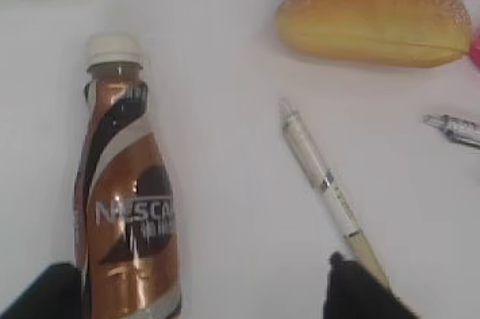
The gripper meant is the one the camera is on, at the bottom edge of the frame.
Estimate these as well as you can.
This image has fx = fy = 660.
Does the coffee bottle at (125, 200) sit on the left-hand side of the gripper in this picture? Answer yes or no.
yes
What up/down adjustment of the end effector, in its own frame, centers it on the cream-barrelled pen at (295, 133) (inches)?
3.0 in down
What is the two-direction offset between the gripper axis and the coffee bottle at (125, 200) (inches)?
1.6 in left, 3.5 in down
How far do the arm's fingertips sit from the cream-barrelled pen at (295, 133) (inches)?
about 12.0 in
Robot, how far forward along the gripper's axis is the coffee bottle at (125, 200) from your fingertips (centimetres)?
about 21.9 cm
